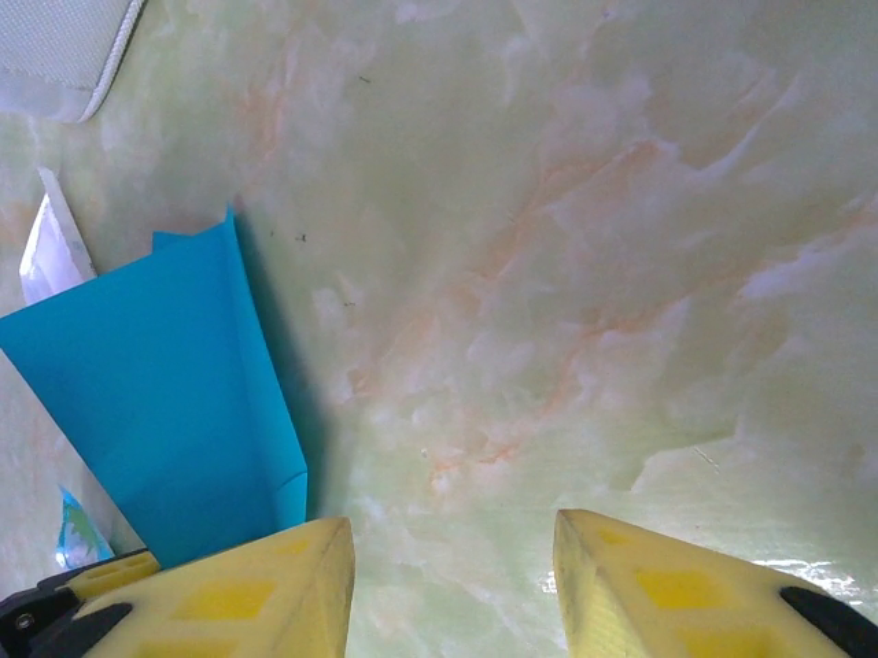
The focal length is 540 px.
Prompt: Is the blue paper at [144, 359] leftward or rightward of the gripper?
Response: left

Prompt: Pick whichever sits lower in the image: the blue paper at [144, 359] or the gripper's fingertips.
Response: the gripper's fingertips

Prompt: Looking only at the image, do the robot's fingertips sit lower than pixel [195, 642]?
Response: no

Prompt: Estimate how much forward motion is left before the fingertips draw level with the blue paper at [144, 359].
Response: roughly 9.2 cm

